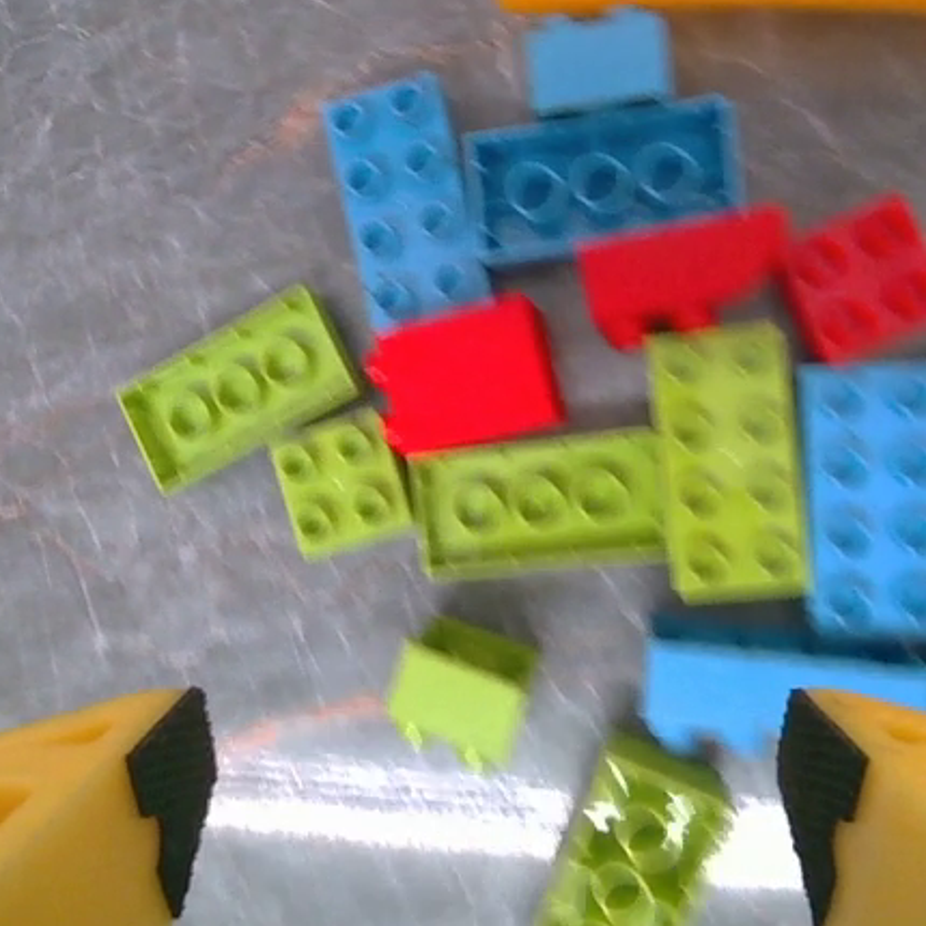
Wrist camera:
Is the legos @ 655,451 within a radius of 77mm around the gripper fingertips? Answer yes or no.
No

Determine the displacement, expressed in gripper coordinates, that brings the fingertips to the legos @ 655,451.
Right 42mm / down 31mm / forward 121mm

